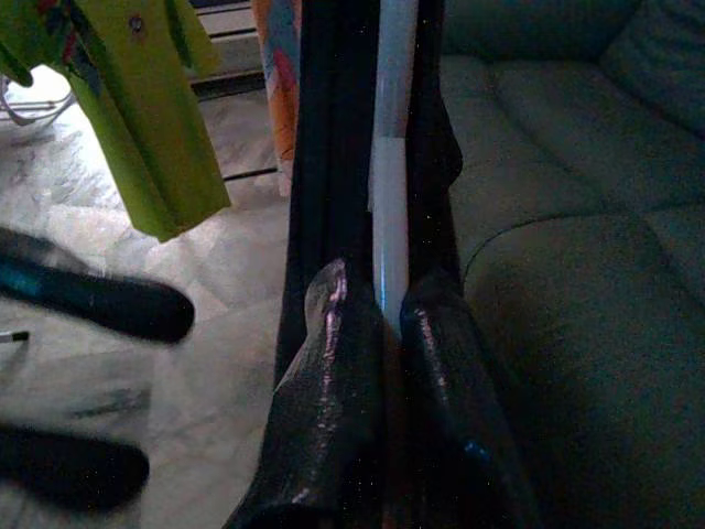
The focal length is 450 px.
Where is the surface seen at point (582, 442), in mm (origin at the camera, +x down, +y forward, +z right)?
(171, 407, 217)

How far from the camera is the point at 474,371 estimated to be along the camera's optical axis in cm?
6.2

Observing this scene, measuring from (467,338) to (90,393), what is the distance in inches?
38.81

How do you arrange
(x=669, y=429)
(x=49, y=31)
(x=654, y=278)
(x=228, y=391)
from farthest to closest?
1. (x=228, y=391)
2. (x=49, y=31)
3. (x=654, y=278)
4. (x=669, y=429)

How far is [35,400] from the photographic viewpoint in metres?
0.856

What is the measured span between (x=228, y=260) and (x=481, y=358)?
1.095 meters

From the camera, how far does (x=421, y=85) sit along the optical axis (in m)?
0.103

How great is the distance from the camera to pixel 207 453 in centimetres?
78.1

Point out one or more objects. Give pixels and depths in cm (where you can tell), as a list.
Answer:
- green garment (144, 110)
- pale bar (388, 209): 9.4 cm

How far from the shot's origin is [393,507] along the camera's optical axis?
0.068m

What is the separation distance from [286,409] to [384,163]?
0.060m

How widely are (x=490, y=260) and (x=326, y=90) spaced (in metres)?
0.475

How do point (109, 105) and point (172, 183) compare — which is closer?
point (109, 105)

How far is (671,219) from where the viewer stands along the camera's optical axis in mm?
558

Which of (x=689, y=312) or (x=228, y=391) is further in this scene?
(x=228, y=391)

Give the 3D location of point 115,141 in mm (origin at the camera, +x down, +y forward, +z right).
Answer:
(-203, 752, -404)

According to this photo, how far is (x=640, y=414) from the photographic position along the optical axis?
38.4 cm

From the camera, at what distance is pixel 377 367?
2.56 inches
